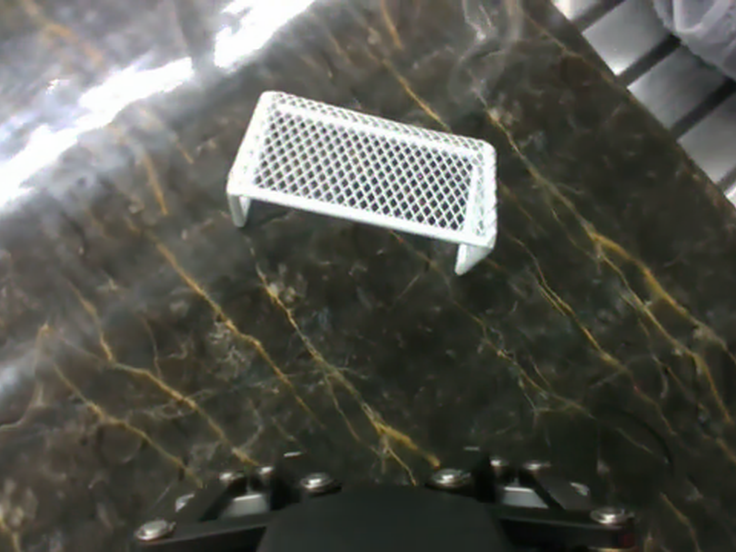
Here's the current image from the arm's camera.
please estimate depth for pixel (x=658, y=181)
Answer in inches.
14.4in
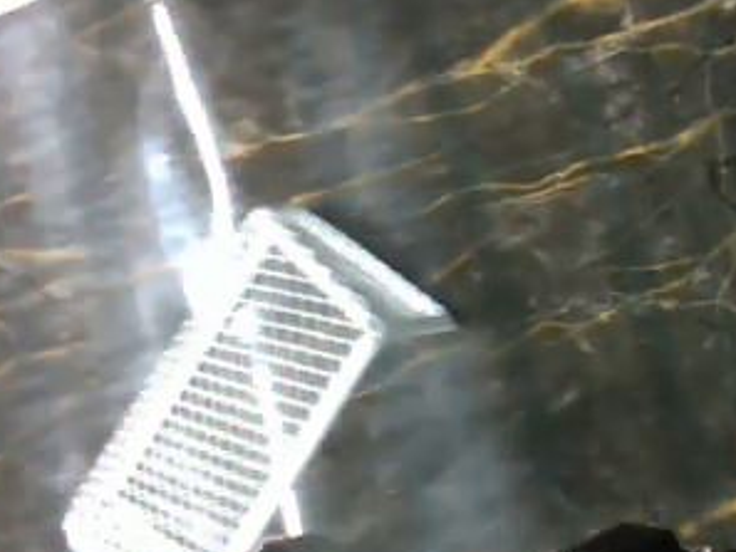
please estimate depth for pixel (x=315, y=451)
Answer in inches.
13.0in
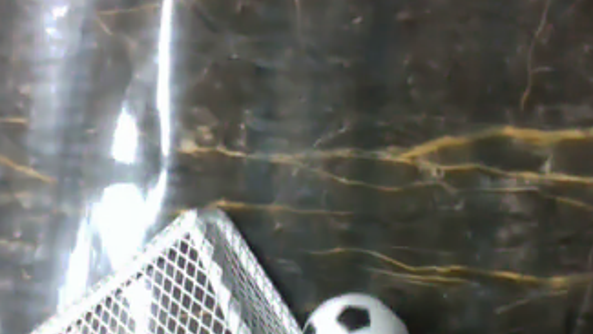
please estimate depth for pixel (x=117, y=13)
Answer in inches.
12.9in
